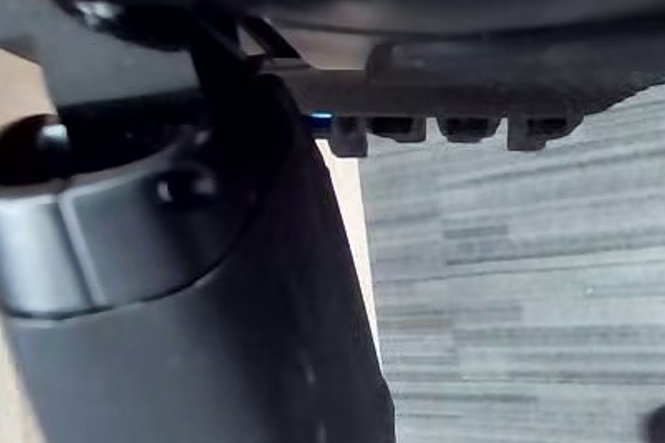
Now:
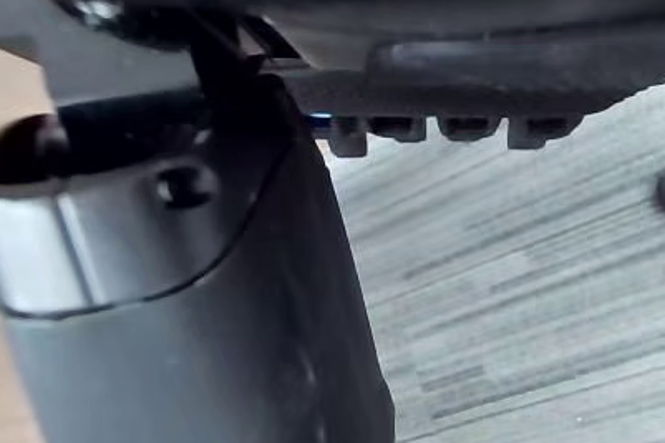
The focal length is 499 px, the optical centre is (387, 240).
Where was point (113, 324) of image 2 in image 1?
moved
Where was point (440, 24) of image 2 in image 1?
on the gripper
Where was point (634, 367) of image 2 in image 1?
[659, 252]
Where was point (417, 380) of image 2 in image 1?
[440, 229]
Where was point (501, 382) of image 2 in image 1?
[521, 244]
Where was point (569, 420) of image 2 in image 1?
[579, 291]
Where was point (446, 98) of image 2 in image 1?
on the gripper
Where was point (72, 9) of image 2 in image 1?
on the gripper
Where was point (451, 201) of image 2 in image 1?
hidden
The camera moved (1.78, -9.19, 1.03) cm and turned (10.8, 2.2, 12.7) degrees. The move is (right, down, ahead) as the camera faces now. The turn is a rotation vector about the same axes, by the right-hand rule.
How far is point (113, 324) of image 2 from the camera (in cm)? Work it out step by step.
Same point in image 1: it moved, so can't triangulate
Depth ≈ 4.9 cm
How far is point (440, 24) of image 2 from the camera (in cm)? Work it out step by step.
Same point in image 1: it moves with the camera, so can't triangulate
Depth ≈ 5.0 cm
